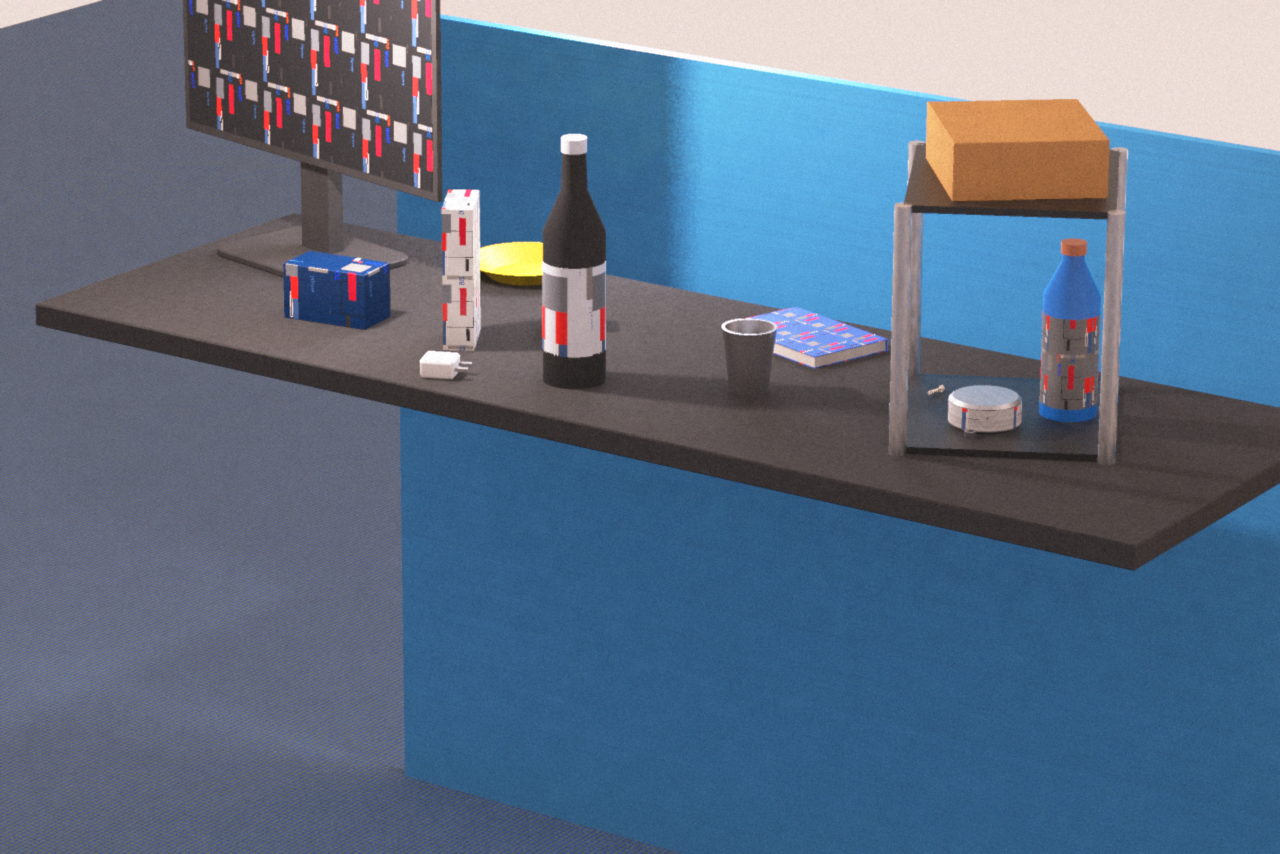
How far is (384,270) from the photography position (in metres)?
5.479

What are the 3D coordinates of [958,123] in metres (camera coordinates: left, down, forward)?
(-0.364, -0.347, 4.993)

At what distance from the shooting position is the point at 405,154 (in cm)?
556.6

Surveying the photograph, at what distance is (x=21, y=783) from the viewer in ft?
21.089

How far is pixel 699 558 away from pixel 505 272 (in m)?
0.583

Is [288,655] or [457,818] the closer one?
[457,818]

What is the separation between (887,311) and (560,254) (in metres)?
0.715

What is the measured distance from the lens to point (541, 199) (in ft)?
19.806

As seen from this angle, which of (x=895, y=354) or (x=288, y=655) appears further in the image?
(x=288, y=655)

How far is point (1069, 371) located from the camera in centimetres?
507.4

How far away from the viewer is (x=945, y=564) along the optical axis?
19.067 feet

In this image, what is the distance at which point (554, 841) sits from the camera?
6236 mm

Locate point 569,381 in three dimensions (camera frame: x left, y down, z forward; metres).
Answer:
(0.084, -0.054, 5.230)

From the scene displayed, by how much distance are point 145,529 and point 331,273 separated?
2.107m

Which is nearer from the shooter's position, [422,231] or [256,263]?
[256,263]

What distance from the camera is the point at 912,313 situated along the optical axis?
523.5cm

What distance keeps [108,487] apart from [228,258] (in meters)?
2.000
